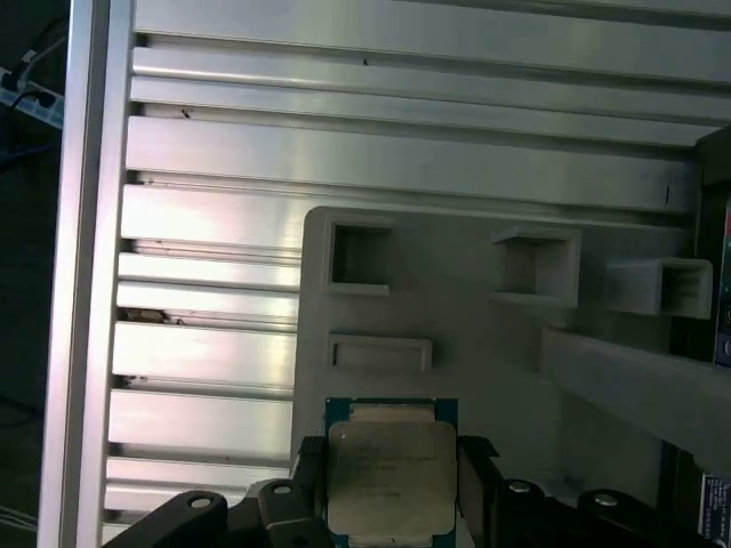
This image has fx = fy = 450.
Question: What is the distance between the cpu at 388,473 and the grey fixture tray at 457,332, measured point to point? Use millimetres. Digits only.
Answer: 125

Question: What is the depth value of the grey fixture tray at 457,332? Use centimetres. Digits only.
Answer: 26

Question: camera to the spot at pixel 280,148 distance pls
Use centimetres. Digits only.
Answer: 26

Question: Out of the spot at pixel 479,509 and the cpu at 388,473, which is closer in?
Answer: spot at pixel 479,509

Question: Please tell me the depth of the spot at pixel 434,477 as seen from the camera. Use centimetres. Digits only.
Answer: 15

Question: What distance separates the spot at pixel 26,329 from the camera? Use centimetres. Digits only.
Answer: 106

